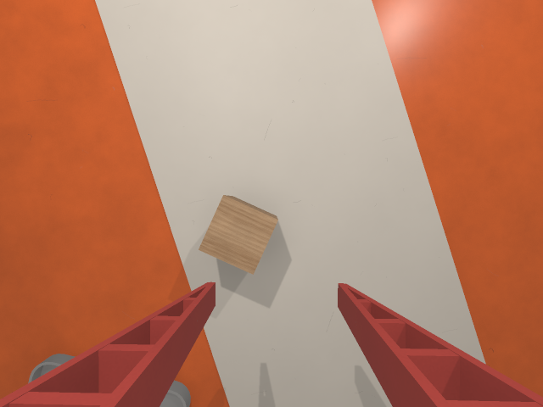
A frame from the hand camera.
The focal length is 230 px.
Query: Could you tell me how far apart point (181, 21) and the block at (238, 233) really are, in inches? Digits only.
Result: 9.2
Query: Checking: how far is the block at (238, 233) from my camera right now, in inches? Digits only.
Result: 7.8
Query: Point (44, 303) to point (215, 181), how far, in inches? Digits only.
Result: 9.0
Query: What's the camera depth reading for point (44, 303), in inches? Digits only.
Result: 9.9
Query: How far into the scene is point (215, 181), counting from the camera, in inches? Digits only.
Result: 9.8
